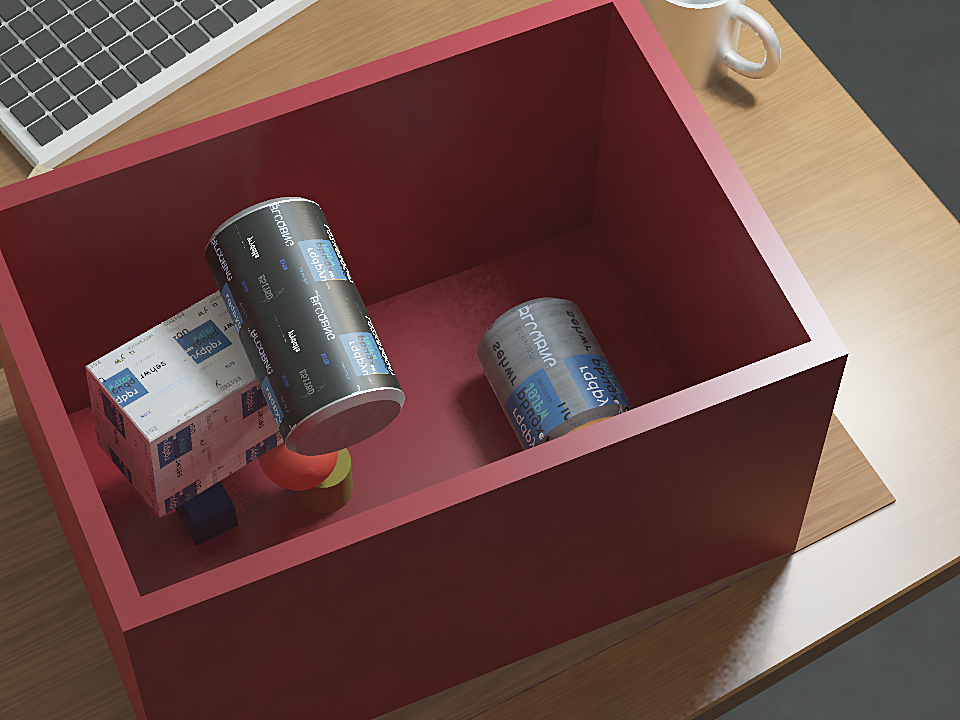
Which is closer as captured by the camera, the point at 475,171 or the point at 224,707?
the point at 224,707

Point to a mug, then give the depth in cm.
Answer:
(711, 38), 154.1 cm

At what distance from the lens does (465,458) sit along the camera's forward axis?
4.726 ft

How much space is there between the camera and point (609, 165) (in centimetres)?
144.8

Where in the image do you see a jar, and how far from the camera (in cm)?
(549,371), 139.5 cm

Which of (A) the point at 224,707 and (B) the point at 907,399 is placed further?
(B) the point at 907,399

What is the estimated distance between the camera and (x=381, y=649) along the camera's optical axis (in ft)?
4.222

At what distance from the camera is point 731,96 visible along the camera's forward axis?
1.582m

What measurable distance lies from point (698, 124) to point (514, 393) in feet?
0.664

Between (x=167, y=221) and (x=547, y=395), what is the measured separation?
23.4cm

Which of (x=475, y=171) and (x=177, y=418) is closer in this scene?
(x=177, y=418)

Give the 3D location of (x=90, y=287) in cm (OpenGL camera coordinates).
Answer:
(-21.3, 4.0, -135.4)

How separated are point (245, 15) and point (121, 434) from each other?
0.390 metres

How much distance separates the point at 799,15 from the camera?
2.732 m

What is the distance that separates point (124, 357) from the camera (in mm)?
1296

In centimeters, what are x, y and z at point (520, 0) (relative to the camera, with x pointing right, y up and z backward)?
(2.7, 23.5, -162.0)

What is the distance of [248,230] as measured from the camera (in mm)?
1268

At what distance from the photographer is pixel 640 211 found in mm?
1422

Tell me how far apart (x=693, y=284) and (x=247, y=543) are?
29.3 cm
